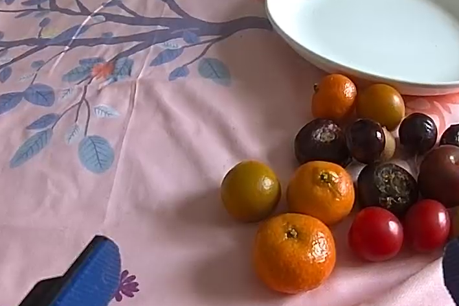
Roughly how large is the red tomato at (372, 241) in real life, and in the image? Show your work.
Actual size ≈ 3.1 cm
Edge pixels: (364, 259), (388, 211)
Size in the image = √((388 − 364)² + (259 − 211)²) = 54 px
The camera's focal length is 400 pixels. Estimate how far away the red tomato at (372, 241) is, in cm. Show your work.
Distance from the camera = focal length × actual size ÷ size in the image = 400 × 3.1 ÷ 54 = 23.0 cm
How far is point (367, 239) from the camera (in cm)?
21.2
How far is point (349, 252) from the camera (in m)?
0.225
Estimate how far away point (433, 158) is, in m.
0.239
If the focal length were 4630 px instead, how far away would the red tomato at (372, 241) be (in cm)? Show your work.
Distance from the camera = focal length × actual size ÷ size in the image = 4630 × 3.1 ÷ 54 = 265.8 cm
